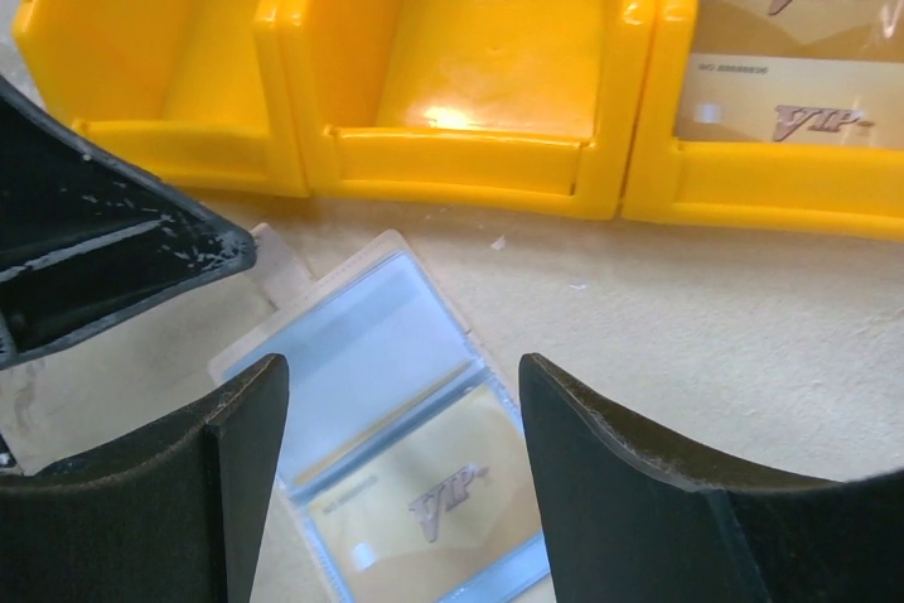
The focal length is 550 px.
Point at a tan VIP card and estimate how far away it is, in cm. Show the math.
Location: (426, 515)
Opposite edges: (392, 447), (475, 573)
Span in the image = √((475 − 392)² + (573 − 447)²) = 151 px
True span ≈ 5.6 cm
Distance = focal length × true span ÷ span in the image = 550 × 5.6 ÷ 151 = 20.4 cm
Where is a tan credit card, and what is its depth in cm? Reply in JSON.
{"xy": [805, 101], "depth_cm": 20.9}
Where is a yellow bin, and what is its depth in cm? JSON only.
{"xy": [155, 70], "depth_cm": 28.1}
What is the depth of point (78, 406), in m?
0.26
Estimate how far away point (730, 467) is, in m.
0.07
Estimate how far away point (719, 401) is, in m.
0.20
